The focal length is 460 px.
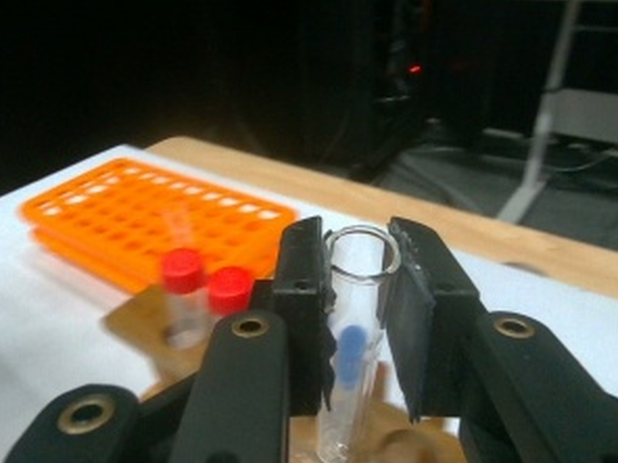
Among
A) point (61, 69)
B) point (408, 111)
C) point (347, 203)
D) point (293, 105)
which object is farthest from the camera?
point (408, 111)

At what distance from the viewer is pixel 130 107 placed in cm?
136.5

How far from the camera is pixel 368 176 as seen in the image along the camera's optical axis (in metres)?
1.830

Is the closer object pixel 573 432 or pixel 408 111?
pixel 573 432

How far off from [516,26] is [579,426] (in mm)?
2177

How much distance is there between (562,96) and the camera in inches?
58.26

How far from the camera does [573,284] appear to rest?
0.390 meters

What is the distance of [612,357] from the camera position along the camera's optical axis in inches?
11.81

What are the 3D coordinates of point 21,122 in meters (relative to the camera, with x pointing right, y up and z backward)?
(-0.677, 0.259, -1.066)

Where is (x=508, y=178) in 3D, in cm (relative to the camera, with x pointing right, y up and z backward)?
(79.7, 21.3, -180.8)

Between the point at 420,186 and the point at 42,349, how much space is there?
1615 mm

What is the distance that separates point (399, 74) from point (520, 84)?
53.1 cm

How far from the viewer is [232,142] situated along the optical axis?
1.719 meters

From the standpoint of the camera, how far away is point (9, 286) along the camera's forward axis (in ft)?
1.305

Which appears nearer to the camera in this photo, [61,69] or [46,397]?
[46,397]

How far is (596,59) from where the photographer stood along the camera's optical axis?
5.261 ft

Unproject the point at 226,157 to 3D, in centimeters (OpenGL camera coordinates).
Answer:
(-11.7, 10.5, -64.6)

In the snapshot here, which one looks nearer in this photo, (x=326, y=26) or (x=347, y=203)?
(x=347, y=203)

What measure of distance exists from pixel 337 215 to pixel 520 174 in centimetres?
161.3

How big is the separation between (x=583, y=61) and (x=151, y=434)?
1.974 metres

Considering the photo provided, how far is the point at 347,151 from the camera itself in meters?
1.724

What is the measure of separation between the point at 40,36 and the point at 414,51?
1.483 metres

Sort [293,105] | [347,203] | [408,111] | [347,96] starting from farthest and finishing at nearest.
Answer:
[408,111]
[293,105]
[347,96]
[347,203]
